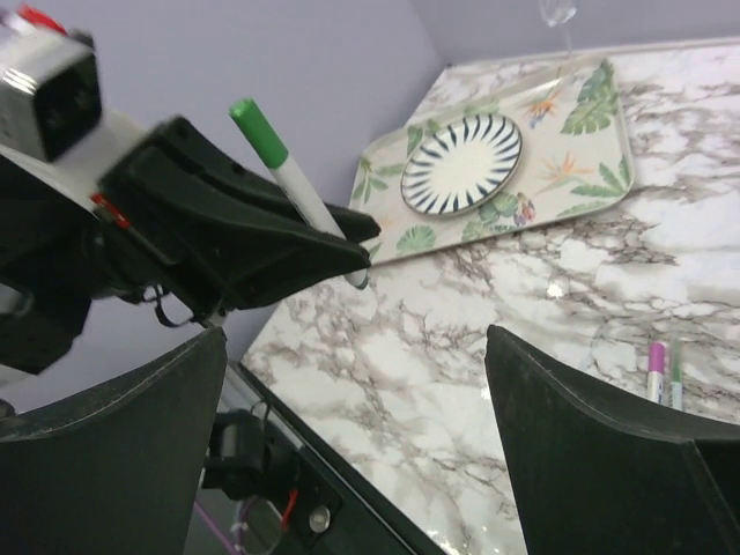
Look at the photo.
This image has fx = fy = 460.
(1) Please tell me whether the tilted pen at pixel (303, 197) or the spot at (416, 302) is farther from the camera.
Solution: spot at (416, 302)
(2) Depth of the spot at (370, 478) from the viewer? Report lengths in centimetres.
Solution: 54.3
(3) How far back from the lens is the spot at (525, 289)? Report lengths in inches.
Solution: 21.9
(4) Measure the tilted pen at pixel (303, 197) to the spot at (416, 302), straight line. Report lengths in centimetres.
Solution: 44.3
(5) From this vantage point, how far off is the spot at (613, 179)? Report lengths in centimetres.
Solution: 56.2
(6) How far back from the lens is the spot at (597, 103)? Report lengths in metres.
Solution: 0.643
